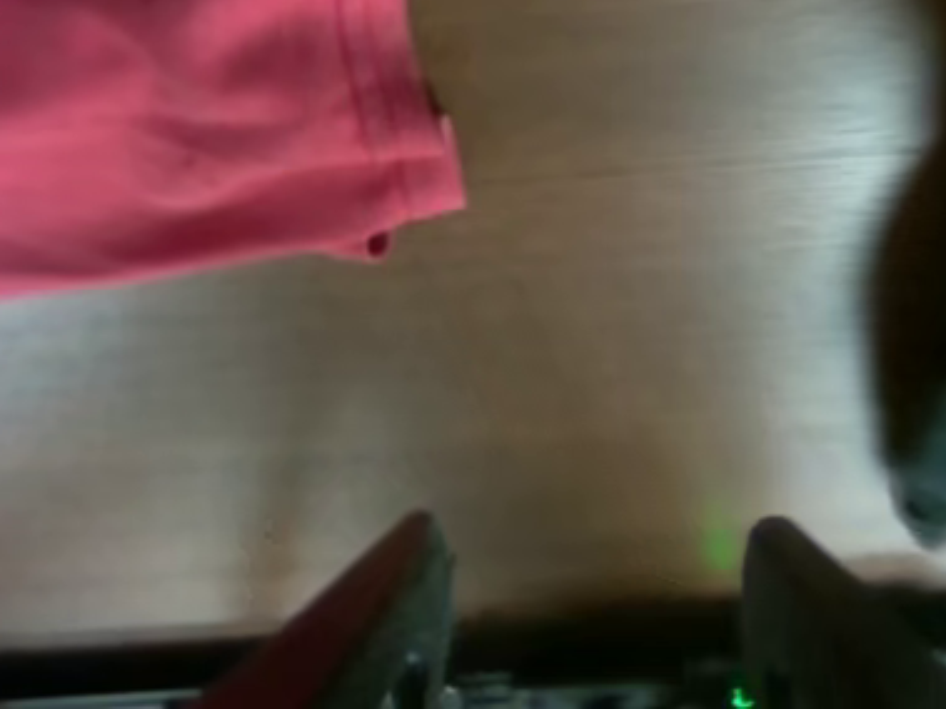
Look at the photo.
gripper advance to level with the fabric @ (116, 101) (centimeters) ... 11.8
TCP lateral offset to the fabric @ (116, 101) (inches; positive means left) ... +4.5
